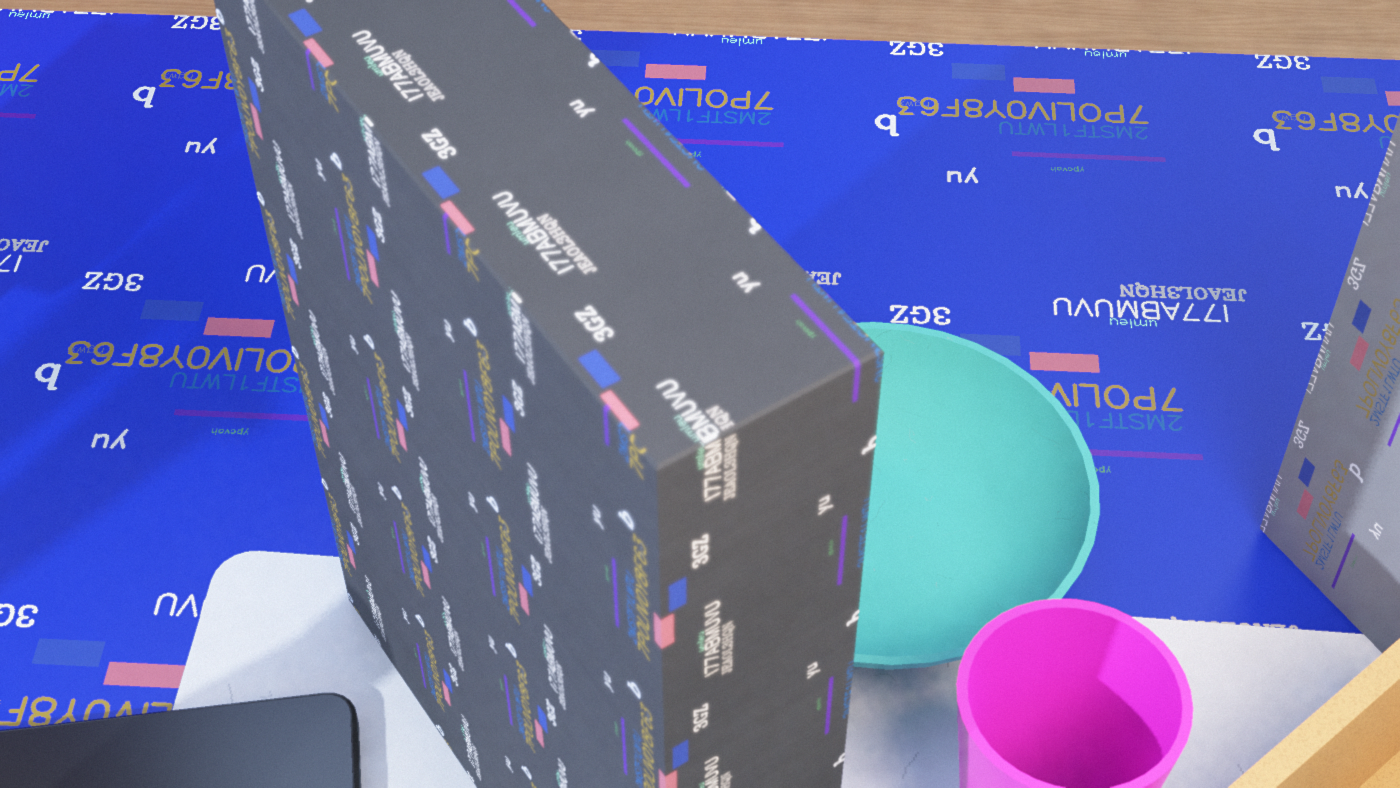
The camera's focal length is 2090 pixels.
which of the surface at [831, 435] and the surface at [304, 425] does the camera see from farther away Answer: surface at [304, 425]
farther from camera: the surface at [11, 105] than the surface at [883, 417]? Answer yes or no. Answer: Yes
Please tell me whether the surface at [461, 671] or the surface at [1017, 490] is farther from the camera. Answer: surface at [1017, 490]
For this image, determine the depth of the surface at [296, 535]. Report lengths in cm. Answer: 73.3
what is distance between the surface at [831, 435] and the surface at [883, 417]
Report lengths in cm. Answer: 33.6
